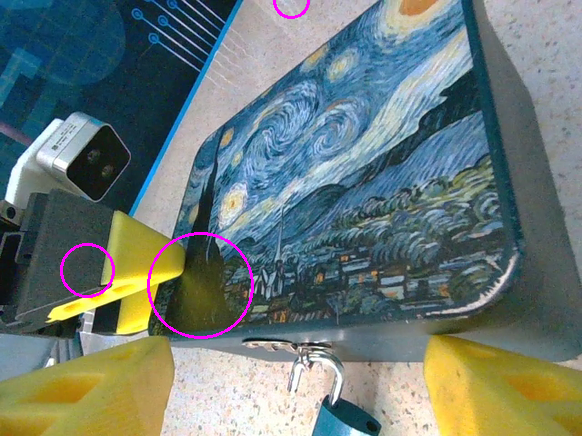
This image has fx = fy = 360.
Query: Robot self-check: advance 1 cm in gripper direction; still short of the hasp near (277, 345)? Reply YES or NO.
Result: YES
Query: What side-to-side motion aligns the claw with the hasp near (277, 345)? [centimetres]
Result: left by 0.7 cm
